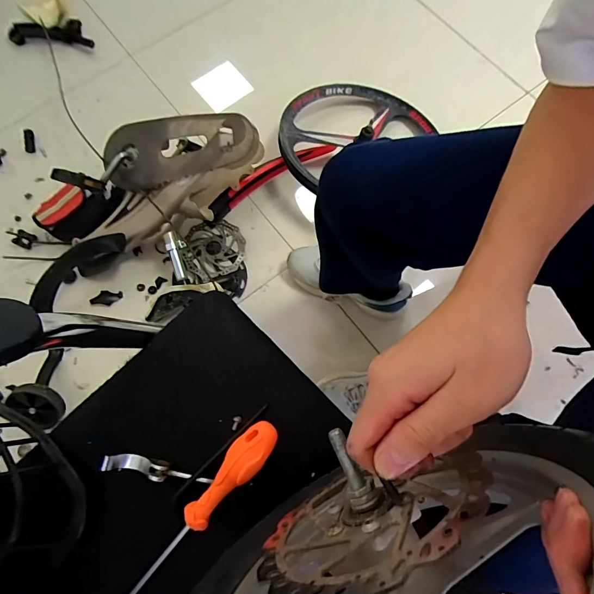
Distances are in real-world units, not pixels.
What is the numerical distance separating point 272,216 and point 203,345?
1.985 feet

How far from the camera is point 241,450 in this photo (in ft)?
1.044

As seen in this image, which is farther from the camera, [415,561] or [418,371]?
[418,371]

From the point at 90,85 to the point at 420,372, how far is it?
1.334m

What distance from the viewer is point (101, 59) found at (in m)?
1.053

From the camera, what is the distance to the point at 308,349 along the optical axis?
83.9 centimetres

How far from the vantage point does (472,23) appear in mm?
1450

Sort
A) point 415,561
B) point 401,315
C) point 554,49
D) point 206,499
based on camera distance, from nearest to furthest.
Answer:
1. point 415,561
2. point 554,49
3. point 206,499
4. point 401,315

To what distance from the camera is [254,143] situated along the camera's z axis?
0.718 m

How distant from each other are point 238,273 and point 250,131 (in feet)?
1.027

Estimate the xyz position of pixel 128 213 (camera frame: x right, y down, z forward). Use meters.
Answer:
(-0.371, -0.183, 0.810)

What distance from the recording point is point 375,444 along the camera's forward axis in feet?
0.644

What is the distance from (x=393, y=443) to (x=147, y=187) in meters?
0.756

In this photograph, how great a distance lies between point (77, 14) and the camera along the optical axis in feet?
4.037

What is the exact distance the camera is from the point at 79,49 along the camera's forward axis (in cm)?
102.1

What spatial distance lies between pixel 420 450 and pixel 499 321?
0.079 m

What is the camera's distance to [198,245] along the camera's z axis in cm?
88.3

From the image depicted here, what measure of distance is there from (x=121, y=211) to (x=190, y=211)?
16.6cm

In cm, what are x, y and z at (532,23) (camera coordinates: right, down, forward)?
(100.4, -116.7, 157.4)

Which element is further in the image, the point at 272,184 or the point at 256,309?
the point at 272,184

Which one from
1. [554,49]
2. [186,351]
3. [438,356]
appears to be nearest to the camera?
[438,356]

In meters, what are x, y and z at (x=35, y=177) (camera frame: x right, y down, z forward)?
(-0.667, -0.306, 0.941)

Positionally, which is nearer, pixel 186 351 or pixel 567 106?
pixel 567 106
